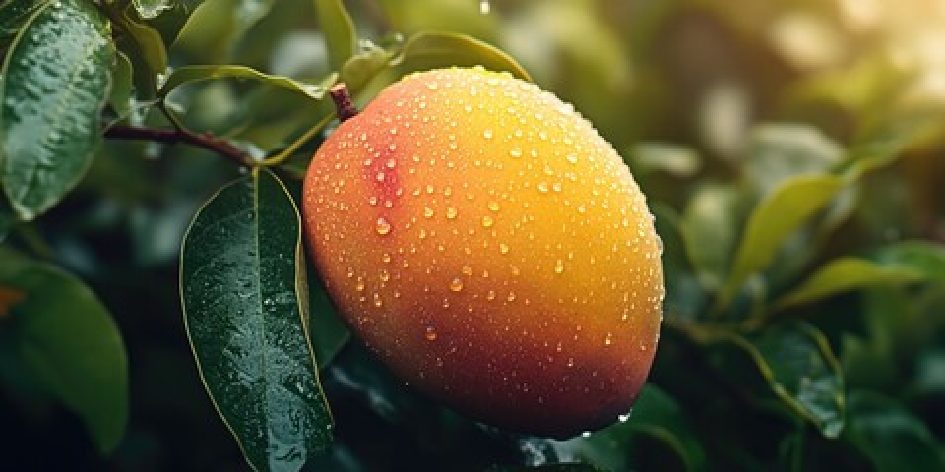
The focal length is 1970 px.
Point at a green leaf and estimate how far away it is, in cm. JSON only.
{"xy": [245, 73], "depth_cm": 52.6}
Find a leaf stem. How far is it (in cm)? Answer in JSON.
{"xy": [182, 138], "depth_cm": 55.8}
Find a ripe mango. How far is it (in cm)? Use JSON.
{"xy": [489, 250], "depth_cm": 49.7}
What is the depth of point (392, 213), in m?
0.505
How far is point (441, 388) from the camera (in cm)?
51.2
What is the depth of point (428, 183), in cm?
50.5
